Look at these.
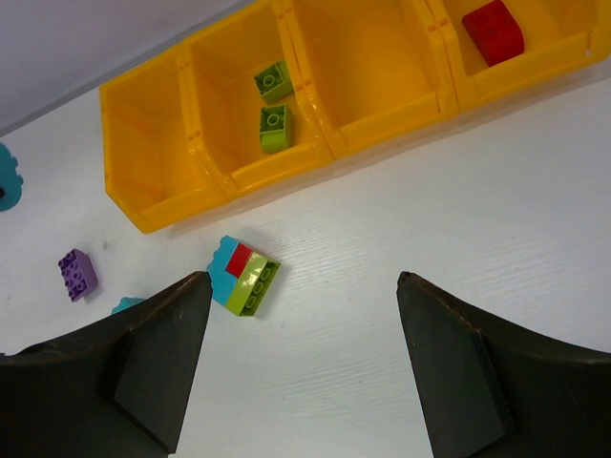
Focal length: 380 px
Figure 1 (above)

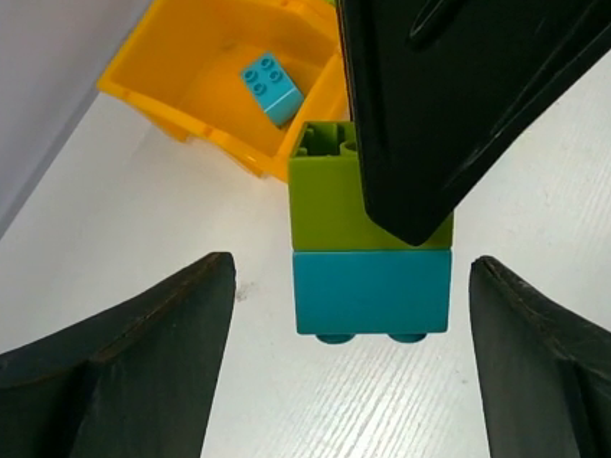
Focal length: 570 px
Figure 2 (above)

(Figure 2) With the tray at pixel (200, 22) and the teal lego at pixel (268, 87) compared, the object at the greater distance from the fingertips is the tray.
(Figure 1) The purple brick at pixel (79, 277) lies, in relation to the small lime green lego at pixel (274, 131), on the left side of it in the image.
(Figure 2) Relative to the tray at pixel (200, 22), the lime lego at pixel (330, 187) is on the right in the image.
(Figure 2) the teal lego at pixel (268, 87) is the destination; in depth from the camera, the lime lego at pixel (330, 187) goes farther
